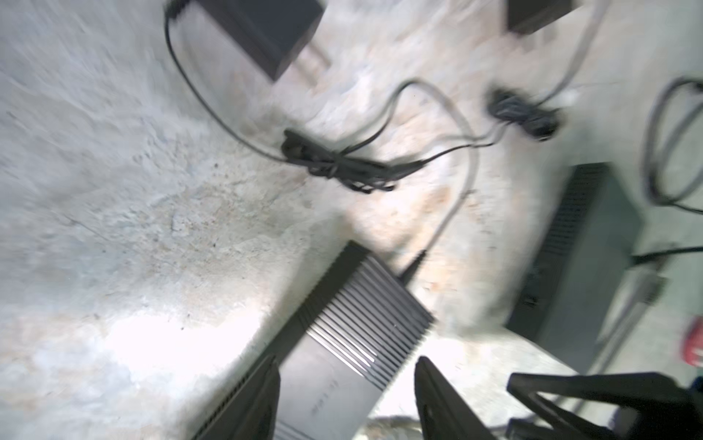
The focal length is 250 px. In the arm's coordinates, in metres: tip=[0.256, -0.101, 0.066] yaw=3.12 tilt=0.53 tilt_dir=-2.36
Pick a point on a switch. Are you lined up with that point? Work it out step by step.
Switch: pixel (342, 343)
Where the gripper would land: (321, 331)
Offset right in the picture: about 0.011 m
Offset up in the picture: about -0.009 m
Picture right, in the arm's axes = (cos(yaw), sin(yaw)) = (cos(3.12), sin(3.12)) = (-1.000, 0.022)
Picture up, in the arm's axes = (-sin(yaw), cos(yaw)) = (-0.022, -1.000)
Move = offset right * picture right + offset up * picture up = 0.011 * (-1.000, 0.022) + (-0.009) * (-0.022, -1.000) = (-0.011, 0.009) m
New position = tip + move = (0.256, -0.101) + (-0.011, 0.009) = (0.245, -0.092) m
Length of the move = sqrt((-0.011)^2 + 0.009^2) = 0.014 m
Lined up (within 0.02 m)? 0.014 < 0.02, so yes
